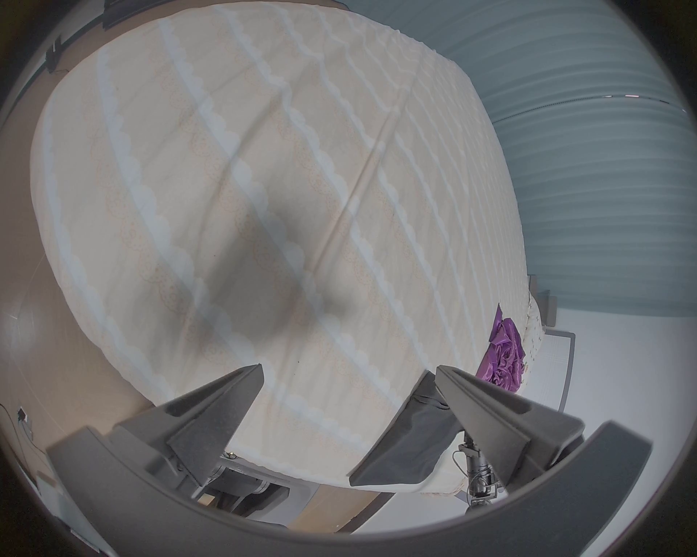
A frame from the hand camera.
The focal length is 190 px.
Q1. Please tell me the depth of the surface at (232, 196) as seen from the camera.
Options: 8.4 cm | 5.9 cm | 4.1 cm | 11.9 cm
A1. 11.9 cm

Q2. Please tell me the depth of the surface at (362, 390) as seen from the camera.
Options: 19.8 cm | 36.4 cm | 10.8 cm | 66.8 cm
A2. 19.8 cm

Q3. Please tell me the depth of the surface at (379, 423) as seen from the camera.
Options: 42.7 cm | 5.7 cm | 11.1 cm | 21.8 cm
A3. 21.8 cm

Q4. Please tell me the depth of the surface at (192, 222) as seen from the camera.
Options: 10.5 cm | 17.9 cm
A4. 10.5 cm

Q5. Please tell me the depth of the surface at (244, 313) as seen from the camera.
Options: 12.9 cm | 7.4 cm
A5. 12.9 cm

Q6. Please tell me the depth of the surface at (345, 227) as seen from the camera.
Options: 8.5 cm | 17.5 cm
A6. 17.5 cm

